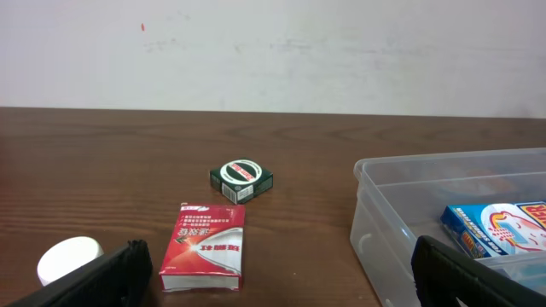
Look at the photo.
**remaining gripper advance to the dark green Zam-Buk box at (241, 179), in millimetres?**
240 mm

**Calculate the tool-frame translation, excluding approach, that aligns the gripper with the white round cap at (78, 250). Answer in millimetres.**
Left by 118 mm, then down by 52 mm

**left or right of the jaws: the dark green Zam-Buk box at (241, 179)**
Left

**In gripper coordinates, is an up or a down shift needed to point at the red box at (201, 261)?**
Down

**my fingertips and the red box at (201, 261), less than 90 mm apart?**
No

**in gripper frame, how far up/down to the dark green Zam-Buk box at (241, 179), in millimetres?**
Down by 117 mm

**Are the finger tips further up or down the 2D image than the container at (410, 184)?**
Down

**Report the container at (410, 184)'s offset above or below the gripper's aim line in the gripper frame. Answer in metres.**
Down by 0.094 m

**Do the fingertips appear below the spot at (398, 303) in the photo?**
No

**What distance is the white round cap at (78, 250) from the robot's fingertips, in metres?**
0.138 m

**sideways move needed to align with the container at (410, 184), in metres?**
Right by 0.151 m

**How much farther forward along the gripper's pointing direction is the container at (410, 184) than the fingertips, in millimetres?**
193 mm

